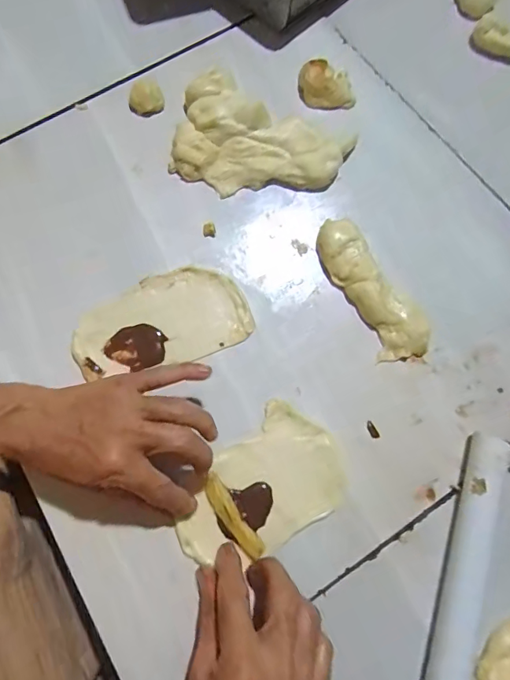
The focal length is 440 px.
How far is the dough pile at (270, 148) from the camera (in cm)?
43.0
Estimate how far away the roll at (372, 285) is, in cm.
38.8
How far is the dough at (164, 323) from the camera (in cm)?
39.3
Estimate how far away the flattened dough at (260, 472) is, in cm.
34.9
